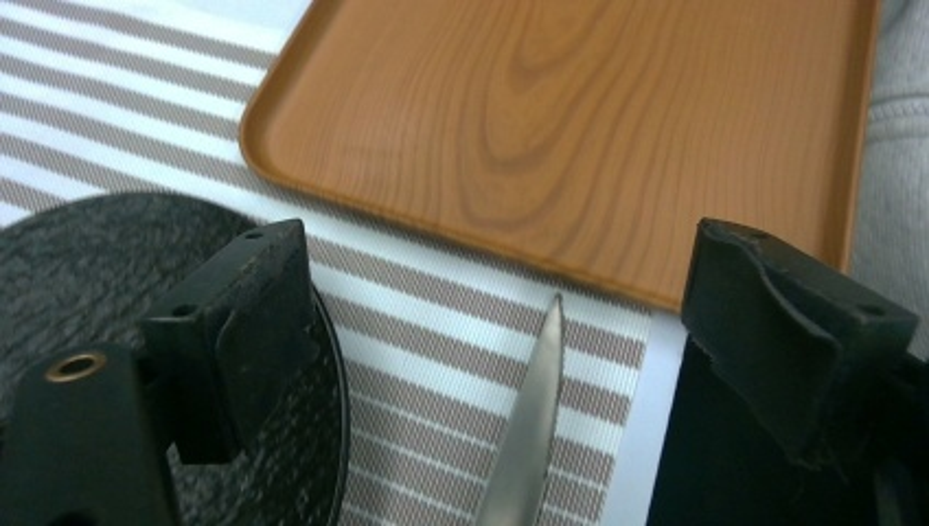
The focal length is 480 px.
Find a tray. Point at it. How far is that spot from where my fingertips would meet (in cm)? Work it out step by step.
Where the fingertips would meet: pixel (507, 271), depth: about 11.2 cm
Tray: pixel (540, 128), depth: about 22.5 cm
Forward = object depth - fingertip depth = 22.5 - 11.2 = 11.3 cm
Right of the fingertips: about 2.6 cm
Down from the fingertips: about -6.6 cm
Total distance = sqrt(forward^2 + right^2 + down^2) = sqrt(11.3^2 + 2.6^2 + (-6.6)^2) = 13.3 cm
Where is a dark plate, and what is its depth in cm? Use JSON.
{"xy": [97, 255], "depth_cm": 20.6}
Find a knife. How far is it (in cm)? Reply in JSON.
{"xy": [513, 492], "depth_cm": 16.9}
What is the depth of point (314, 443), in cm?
17.0
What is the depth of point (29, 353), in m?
0.197
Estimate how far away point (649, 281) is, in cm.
19.6
